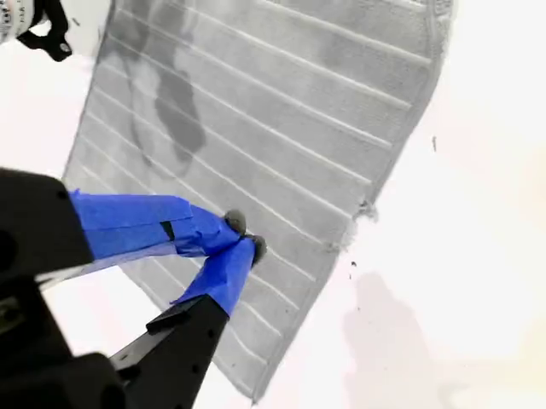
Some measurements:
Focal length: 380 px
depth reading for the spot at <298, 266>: 26.5 cm
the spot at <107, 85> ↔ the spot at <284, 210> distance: 24.1 cm
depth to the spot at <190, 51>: 32.0 cm
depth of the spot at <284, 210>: 27.1 cm
